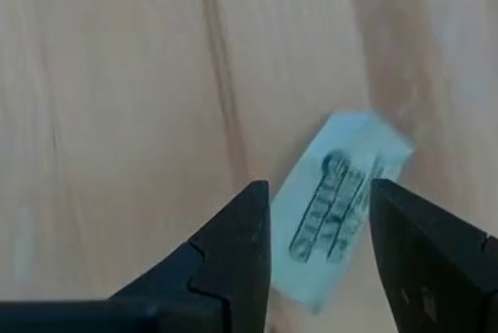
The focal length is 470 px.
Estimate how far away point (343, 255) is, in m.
0.15
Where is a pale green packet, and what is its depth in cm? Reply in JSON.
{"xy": [359, 150], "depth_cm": 14.9}
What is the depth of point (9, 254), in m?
0.13
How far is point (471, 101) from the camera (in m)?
0.16
